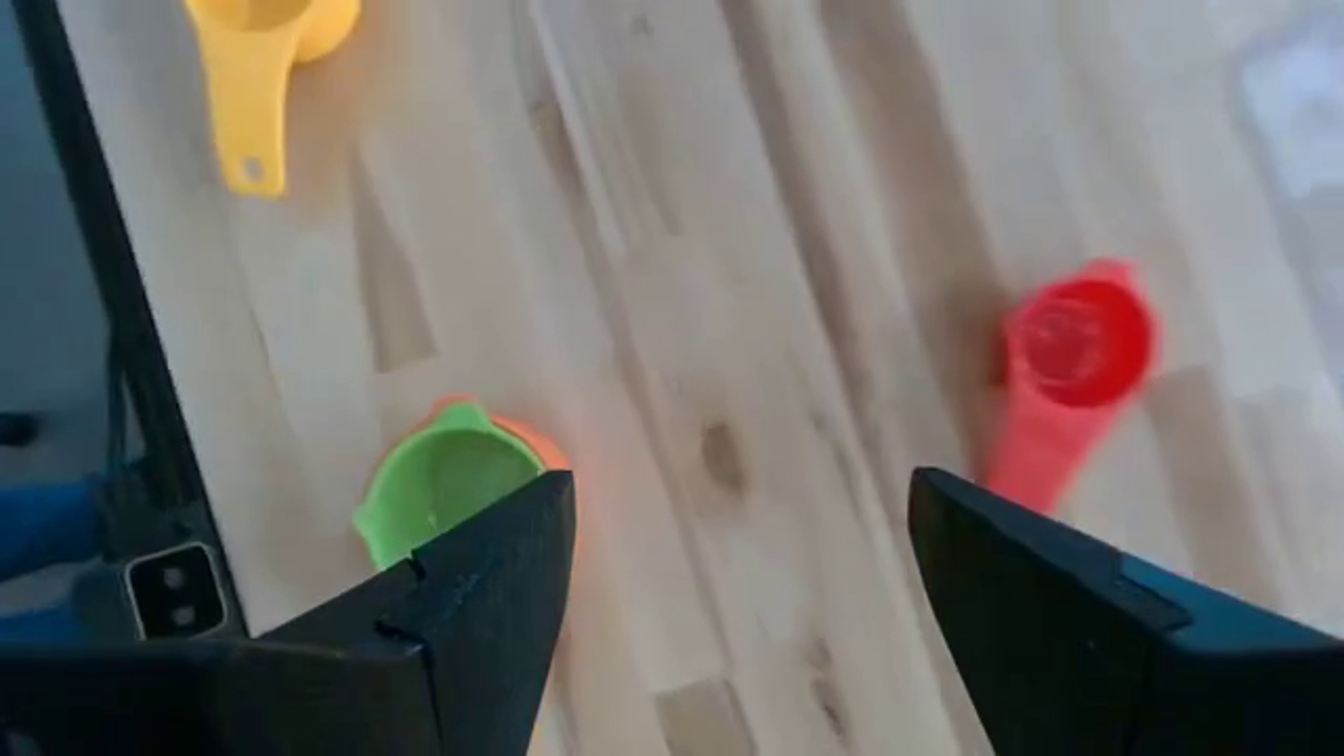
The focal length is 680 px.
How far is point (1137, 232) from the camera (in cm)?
32.2
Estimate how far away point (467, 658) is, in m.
0.07
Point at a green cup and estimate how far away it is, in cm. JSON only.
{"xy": [458, 463], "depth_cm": 30.5}
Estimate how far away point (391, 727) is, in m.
0.05
